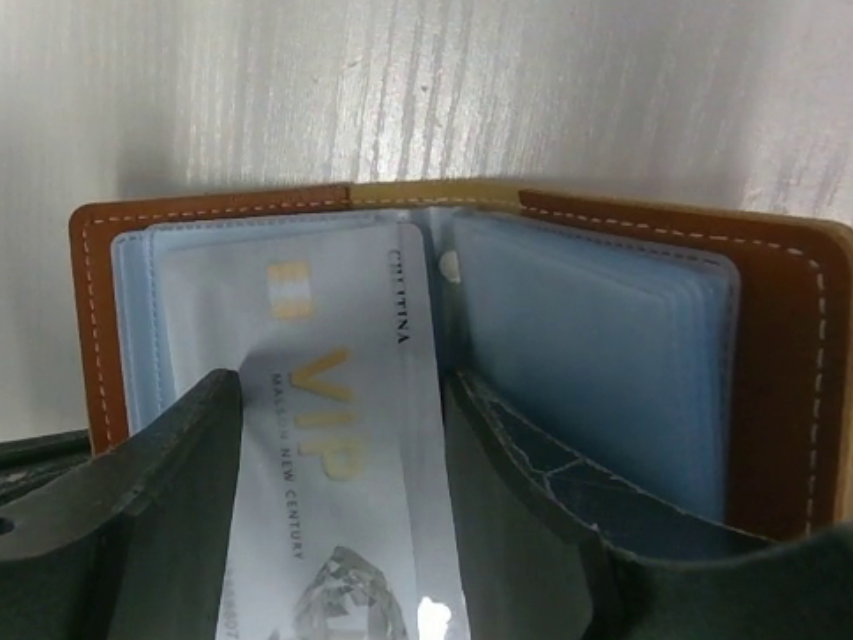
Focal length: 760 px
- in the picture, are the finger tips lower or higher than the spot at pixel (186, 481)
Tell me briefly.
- In the picture, the finger tips appear higher than the spot at pixel (186, 481).
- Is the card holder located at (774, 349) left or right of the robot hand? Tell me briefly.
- Hmm, right.
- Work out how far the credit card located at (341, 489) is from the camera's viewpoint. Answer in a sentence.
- It's 0.151 m away.
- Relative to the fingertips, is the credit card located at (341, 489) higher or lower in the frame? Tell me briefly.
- The credit card located at (341, 489) is lower in the frame.
